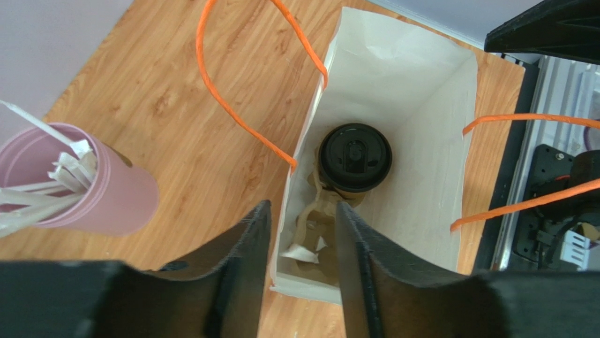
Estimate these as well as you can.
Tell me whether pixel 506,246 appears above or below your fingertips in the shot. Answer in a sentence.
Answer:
Pixel 506,246 appears below the fingertips in the shot.
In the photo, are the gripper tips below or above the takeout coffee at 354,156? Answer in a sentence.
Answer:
The gripper tips appear below the takeout coffee at 354,156 in the photo.
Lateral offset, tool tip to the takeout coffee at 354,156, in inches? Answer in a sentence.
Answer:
The left/right displacement of the takeout coffee at 354,156 relative to the tool tip is 2.3 inches to the right.
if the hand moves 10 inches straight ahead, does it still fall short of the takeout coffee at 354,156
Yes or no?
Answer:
No
